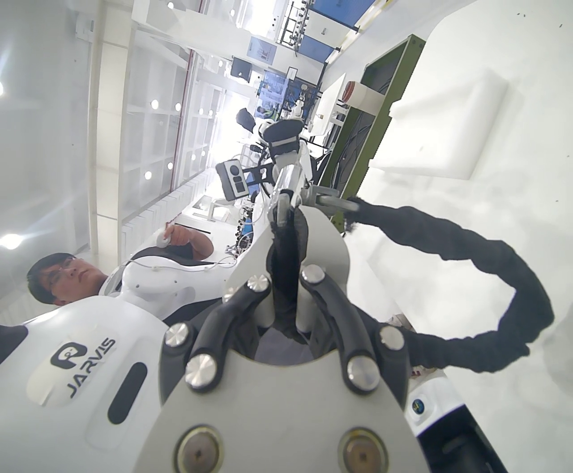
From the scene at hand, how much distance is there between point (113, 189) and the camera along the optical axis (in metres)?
4.388

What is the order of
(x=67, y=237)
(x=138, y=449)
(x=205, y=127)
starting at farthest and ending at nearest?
(x=205, y=127) → (x=67, y=237) → (x=138, y=449)

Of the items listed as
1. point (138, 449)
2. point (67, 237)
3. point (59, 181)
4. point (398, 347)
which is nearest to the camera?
point (398, 347)

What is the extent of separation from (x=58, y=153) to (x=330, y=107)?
15.220 feet

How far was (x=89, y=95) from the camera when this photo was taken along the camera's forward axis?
3.594 metres

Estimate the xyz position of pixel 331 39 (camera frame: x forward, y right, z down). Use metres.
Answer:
(4.338, 0.989, -3.995)

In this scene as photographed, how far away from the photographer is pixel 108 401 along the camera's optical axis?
0.213 meters

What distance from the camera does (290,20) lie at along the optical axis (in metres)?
4.486

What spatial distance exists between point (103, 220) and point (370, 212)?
6.089 meters

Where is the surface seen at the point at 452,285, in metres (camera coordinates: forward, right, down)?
(0.309, 0.249, 0.084)

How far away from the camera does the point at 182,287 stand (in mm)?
478

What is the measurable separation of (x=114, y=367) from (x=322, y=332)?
291 mm

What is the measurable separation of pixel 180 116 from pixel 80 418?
7507mm

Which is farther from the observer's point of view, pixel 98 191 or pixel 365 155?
pixel 98 191

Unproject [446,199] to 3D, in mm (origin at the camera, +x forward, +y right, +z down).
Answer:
(357, 276, -50)

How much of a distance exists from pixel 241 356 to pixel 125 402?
288mm

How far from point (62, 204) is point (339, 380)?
5.673 metres

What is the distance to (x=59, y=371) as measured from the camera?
0.665 feet

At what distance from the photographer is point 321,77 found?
495.4cm

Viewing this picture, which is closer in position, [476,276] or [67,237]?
[476,276]

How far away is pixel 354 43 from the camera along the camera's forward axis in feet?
13.248

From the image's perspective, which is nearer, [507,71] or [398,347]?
[398,347]

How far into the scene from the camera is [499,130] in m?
0.292
